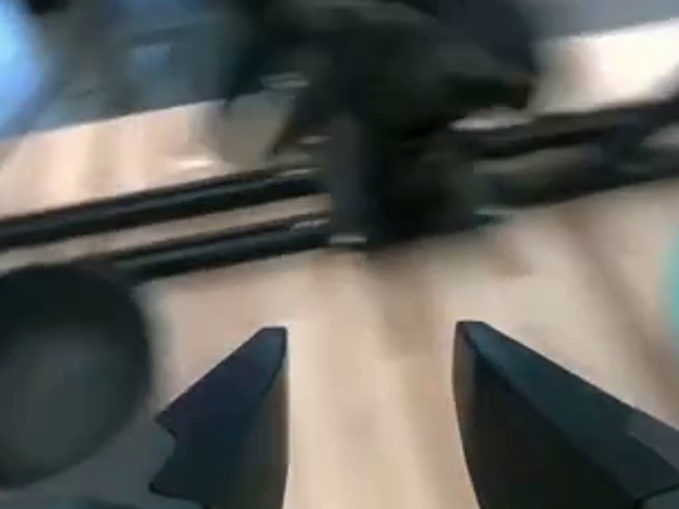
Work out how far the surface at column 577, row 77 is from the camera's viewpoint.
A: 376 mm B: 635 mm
B
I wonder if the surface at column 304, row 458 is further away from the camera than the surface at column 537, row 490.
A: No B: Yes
B
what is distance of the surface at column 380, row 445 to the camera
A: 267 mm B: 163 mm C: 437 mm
C
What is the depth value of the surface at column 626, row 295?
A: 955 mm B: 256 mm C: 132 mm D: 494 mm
D
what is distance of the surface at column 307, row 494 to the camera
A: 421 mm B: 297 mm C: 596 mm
A
